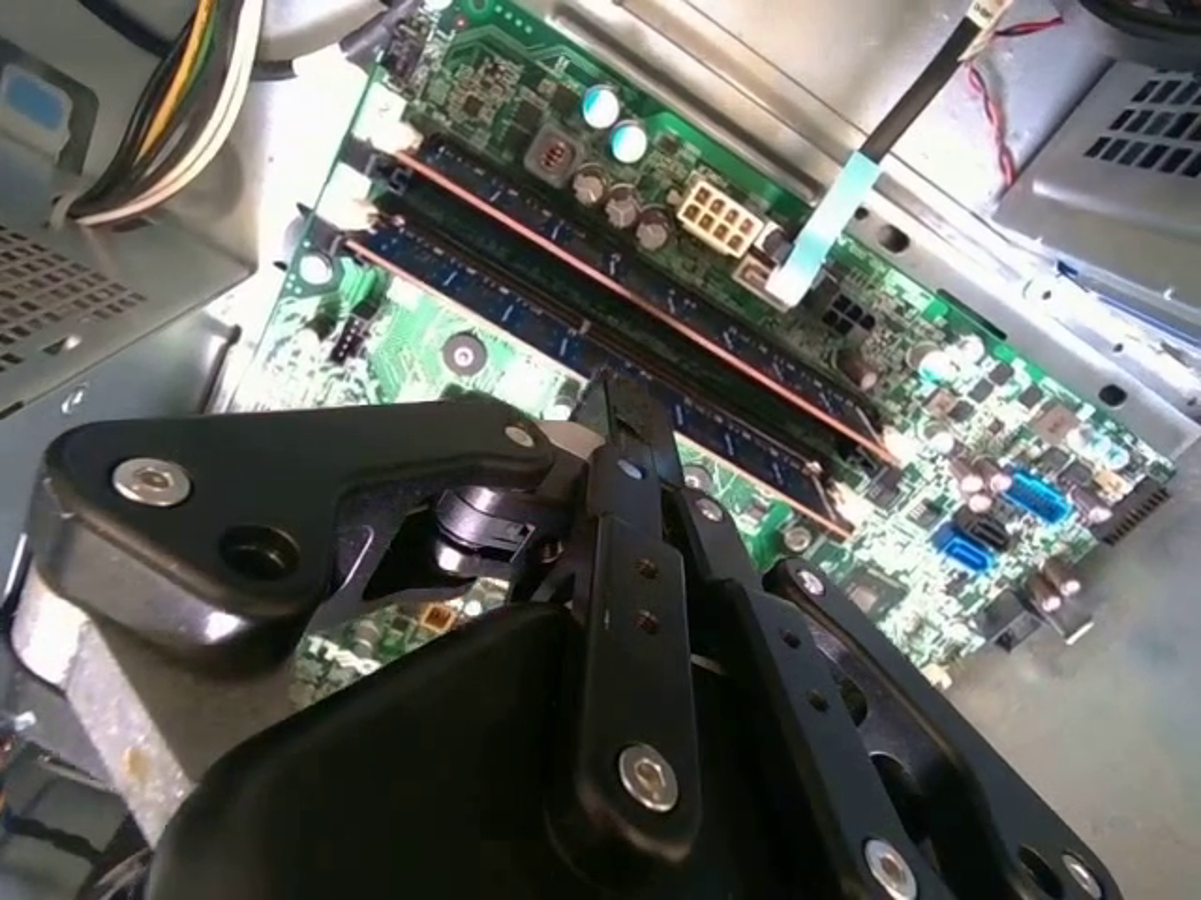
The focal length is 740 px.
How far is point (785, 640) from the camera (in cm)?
9.2
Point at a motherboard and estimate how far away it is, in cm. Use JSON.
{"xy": [528, 229], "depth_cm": 15.9}
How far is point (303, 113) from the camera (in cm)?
18.3
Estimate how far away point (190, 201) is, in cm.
19.4
